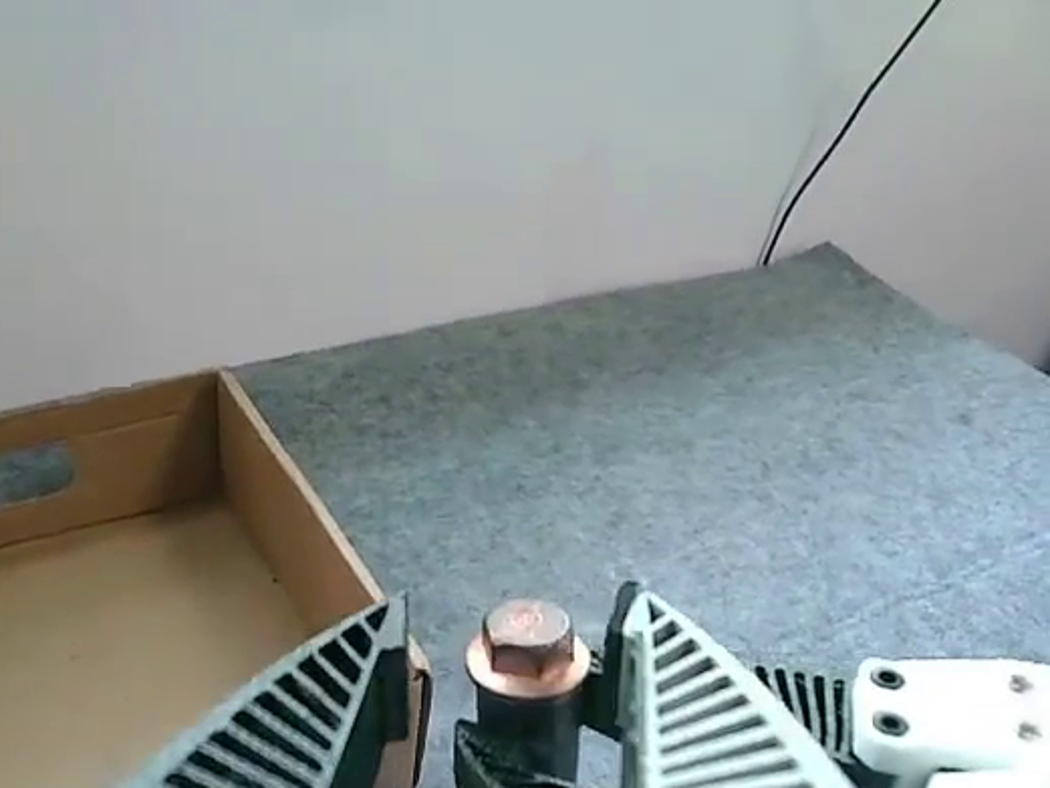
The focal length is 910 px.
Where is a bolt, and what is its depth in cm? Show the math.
Location: (527, 633)
Opposite edges: (482, 638), (573, 638)
Size in the image = 573 − 482 = 91 px
True size ≈ 1.4 cm
Distance = focal length × true size ÷ size in the image = 910 × 1.4 ÷ 91 = 14.0 cm
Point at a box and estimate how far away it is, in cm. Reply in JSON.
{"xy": [47, 583], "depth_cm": 37.2}
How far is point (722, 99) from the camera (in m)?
0.588
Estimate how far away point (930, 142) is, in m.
0.733
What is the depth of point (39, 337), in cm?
44.1
